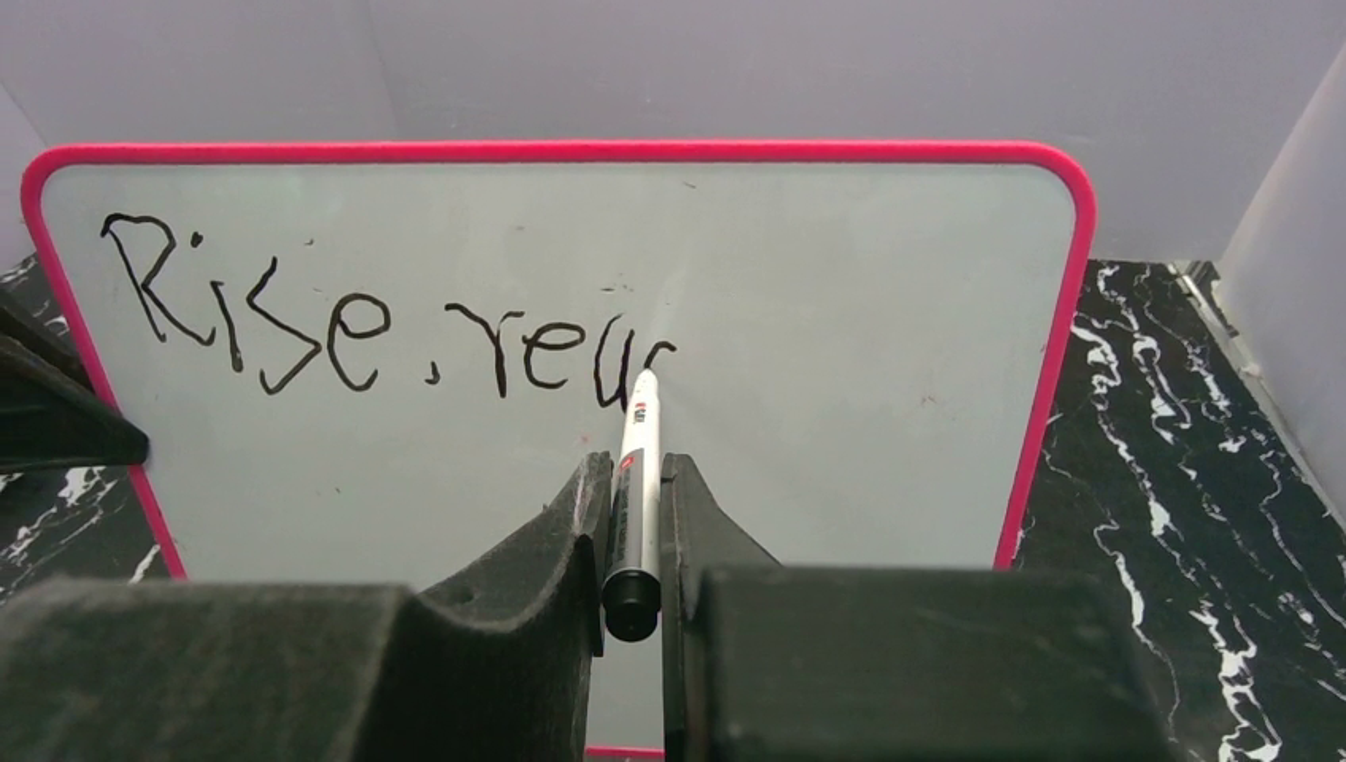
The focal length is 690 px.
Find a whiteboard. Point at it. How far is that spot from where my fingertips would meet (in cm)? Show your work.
Where the fingertips would meet: pixel (637, 470), depth ~ 14.9 cm
Whiteboard: pixel (372, 316), depth ~ 23.9 cm
Forward = object depth - fingertip depth = 23.9 - 14.9 = 9.0 cm
Right of the fingertips ~ -9.7 cm
Down from the fingertips ~ -4.3 cm
Total distance = sqrt(forward**2 + right**2 + down**2) = sqrt(9.0**2 + (-9.7)**2 + (-4.3)**2) = 13.9 cm
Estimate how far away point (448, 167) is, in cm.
21.4
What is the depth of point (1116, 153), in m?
0.588
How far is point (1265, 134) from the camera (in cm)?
56.4
